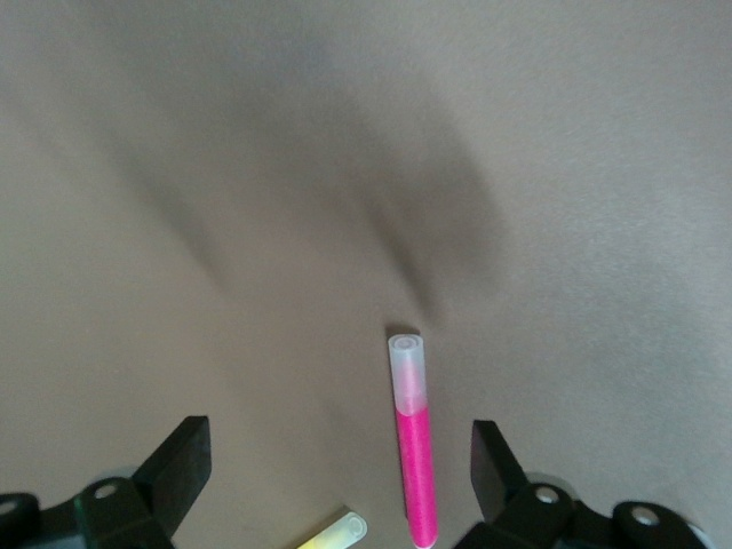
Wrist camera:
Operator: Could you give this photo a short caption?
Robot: Two capped markers near an open gripper
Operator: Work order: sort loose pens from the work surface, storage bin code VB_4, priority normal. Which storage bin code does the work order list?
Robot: The work order lists storage bin code VB_4.
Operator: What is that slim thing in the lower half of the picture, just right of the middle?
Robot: a pink marker with a translucent cap
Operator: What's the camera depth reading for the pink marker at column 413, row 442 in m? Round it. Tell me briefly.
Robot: Around 0.22 m.
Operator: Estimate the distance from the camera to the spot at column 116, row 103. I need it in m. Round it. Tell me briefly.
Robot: I'd say 0.19 m.
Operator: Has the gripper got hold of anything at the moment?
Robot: no, nothing
